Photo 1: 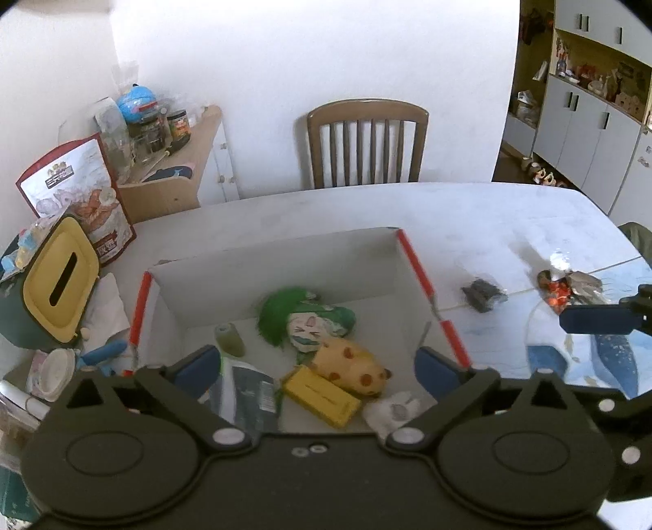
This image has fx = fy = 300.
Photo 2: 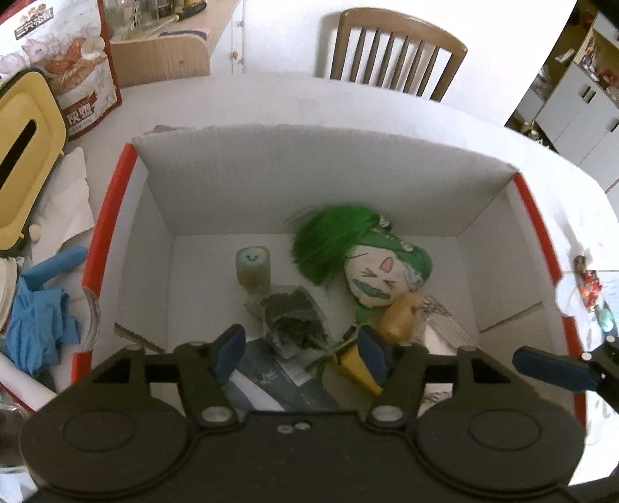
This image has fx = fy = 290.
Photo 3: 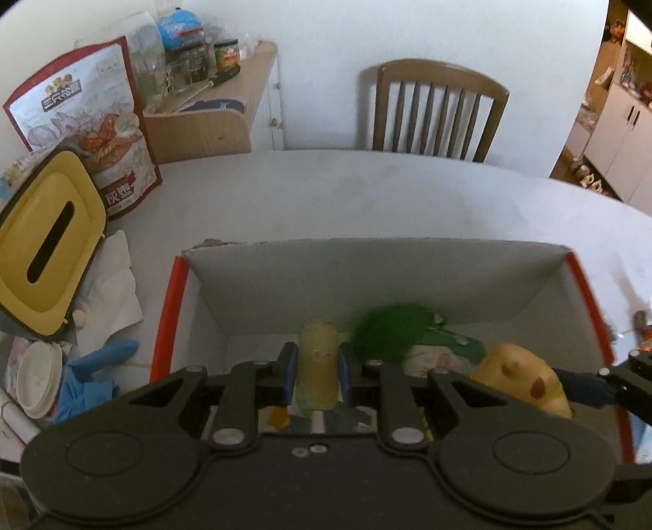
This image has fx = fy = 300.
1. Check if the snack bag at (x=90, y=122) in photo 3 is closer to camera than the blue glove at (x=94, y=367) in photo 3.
no
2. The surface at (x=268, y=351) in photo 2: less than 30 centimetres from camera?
yes
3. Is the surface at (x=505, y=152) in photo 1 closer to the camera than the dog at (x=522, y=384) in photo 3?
no
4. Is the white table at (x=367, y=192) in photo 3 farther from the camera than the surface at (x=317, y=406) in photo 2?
yes
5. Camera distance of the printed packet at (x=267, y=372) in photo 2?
16.1 centimetres
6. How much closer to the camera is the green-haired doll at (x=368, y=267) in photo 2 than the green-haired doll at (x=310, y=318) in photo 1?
11.8 centimetres
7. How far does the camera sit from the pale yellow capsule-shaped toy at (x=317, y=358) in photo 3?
13.7 centimetres
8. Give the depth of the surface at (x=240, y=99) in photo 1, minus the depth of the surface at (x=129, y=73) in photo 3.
68.9 centimetres
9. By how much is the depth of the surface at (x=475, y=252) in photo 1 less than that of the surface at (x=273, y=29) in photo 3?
24.5 centimetres
